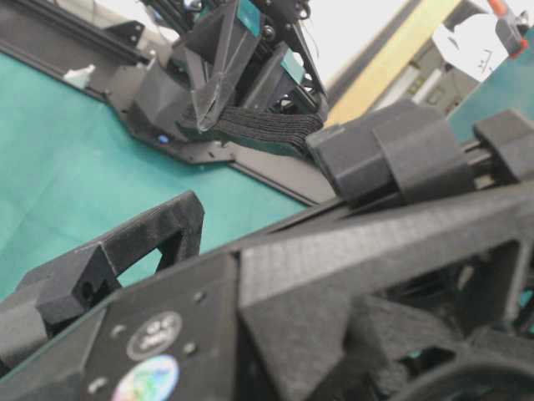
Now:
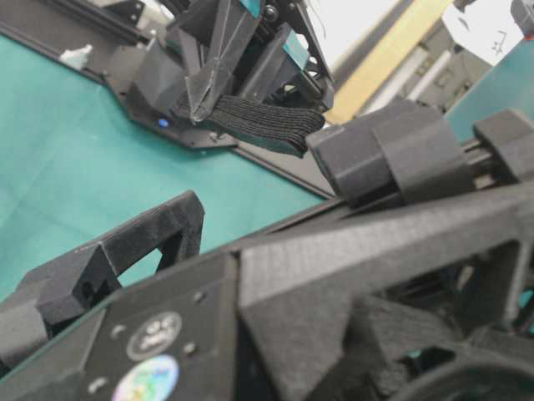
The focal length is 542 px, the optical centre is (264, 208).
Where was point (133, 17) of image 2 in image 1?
[133, 38]
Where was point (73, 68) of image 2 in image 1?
[77, 88]
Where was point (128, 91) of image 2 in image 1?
[129, 109]
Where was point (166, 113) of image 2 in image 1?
[167, 129]
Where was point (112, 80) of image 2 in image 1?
[113, 98]
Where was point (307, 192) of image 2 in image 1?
[301, 204]
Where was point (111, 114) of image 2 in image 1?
[113, 130]
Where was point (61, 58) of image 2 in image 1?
[65, 77]
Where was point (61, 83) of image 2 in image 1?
[65, 101]
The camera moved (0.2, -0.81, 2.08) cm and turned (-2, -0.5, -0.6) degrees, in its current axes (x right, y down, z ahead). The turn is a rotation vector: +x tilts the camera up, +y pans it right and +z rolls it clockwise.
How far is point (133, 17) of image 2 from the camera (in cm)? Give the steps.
Same point in image 1: (133, 38)
Lens distortion: small
Corrected for the turn = (133, 38) rotated by (2, 0.5, 0.6) degrees = (138, 16)
Shift in x = 138 - 133 = 5 px, too small to triangulate
Depth ≈ 80.5 cm
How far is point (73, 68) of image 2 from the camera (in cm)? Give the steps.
Same point in image 1: (77, 88)
Lens distortion: small
Corrected for the turn = (77, 88) rotated by (2, 0.5, 0.6) degrees = (82, 66)
Shift in x = 82 - 73 = 9 px, too small to triangulate
Depth ≈ 65.4 cm
